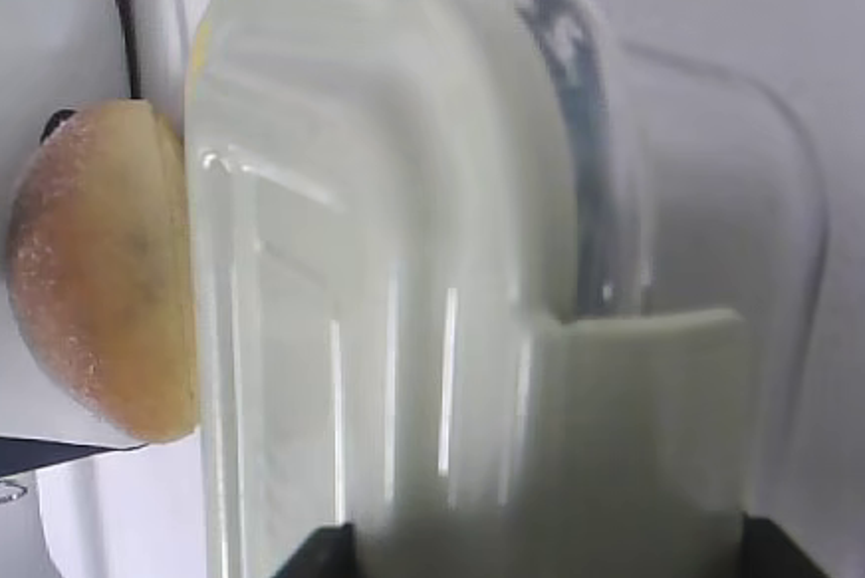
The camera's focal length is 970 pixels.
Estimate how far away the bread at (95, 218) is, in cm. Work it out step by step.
Actual span ≈ 10.4 cm
Edges: (89, 107), (108, 420)
Apparent span = √((108 − 89)² + (420 − 107)²) = 314 px
Distance = focal length × actual span / apparent span = 970 × 10.4 / 314 = 32.1 cm
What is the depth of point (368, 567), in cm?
10.5
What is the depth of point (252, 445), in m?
0.138
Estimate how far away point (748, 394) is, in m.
0.089
